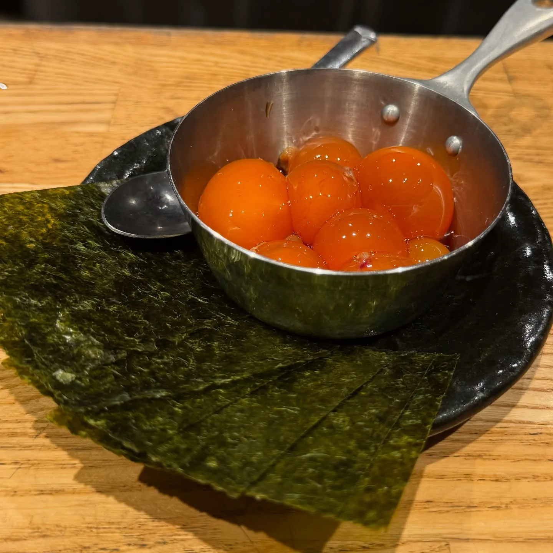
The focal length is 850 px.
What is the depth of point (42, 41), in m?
0.409
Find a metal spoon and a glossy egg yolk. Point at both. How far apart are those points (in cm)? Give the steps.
Metal spoon: at (157, 191), depth ~ 30.2 cm
Glossy egg yolk: at (408, 190), depth ~ 28.1 cm
Difference in the image plane ~ 8.6 cm
Depth difference = 30.2 - 28.1 = 2.1 cm
Total distance = sqrt(difference in the image plane**2 + depth difference**2) = sqrt(8.6**2 + 2.1**2) = 8.9 cm
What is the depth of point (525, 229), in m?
0.295
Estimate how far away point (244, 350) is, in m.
0.262
